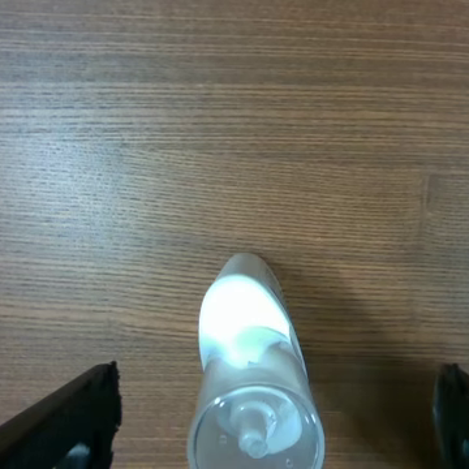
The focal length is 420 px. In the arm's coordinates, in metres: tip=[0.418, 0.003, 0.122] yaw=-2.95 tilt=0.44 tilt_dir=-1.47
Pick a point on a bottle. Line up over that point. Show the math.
Bottle: at (254, 379)
Spot straight below the gripper: (275, 384)
Gap right in the image ≈ -0.004 m
Gap up in the image ≈ 0.002 m
Image right, in the arm's axes = (cos(yaw), sin(yaw)) = (cos(-2.95), sin(-2.95)) = (-0.982, -0.190)
Image up, in the arm's axes = (-sin(yaw), cos(yaw)) = (0.190, -0.982)
Move = gap right * image right + gap up * image up = -0.004 * (-0.982, -0.190) + 0.002 * (0.190, -0.982) = (0.004, -0.001) m
Target = tip + move = (0.418, 0.003) + (0.004, -0.001) = (0.422, 0.002) m
Length of the move = sqrt(0.004^2 + (-0.001)^2) = 0.004 m
Lined up before moving (within 0.02 m)? 0.004 < 0.02, so yes
